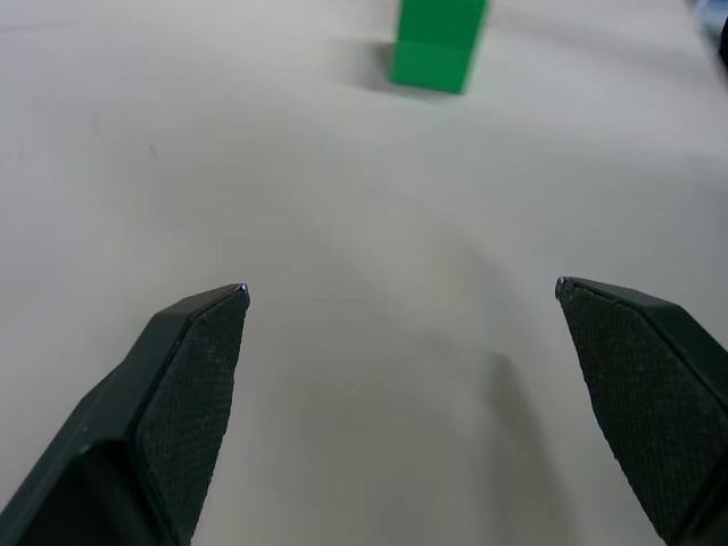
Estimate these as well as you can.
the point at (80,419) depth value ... 57 millimeters
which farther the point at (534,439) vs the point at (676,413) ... the point at (534,439)
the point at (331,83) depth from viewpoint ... 180 millimeters
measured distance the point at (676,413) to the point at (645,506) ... 18 millimeters
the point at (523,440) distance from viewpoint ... 101 millimeters
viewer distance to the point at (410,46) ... 169 millimeters
